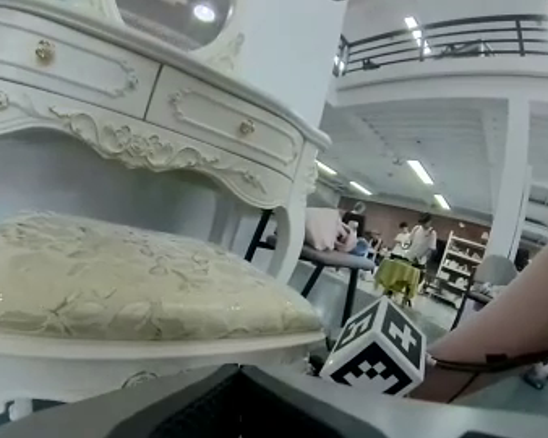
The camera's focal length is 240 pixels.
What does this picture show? A low, tilted view of an ornate white dressing table and its padded seat, with a cube covered in black-and-white patterns nearby and a large bright room with people behind.
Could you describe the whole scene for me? A carved white dressing table with drawers and a cream, floral-patterned seat fill the left side, while a cube with black-and-white markings sits near the bottom beside someone's bare arm or leg. Farther back, people are near a table with a yellow-green cover and a white shelf holding various items. Above them is an upper level with a dark railing, and bright ceiling lights shine over the room.
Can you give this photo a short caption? Ornate white vanity in a busy indoor space
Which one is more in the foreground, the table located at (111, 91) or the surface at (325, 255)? table located at (111, 91)
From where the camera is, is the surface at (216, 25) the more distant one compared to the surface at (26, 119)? yes
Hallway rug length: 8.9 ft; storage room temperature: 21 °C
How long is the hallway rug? 8.9 ft
